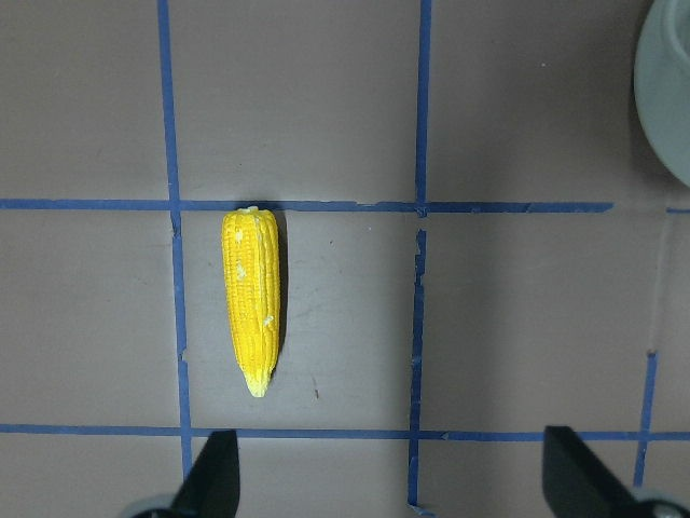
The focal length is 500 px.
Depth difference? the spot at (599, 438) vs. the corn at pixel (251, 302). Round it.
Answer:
About 3 inches.
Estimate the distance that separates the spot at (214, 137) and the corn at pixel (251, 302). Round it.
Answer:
About 5 inches.
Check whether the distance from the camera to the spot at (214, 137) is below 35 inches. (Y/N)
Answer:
Y.
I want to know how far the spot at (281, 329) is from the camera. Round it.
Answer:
About 17 inches.
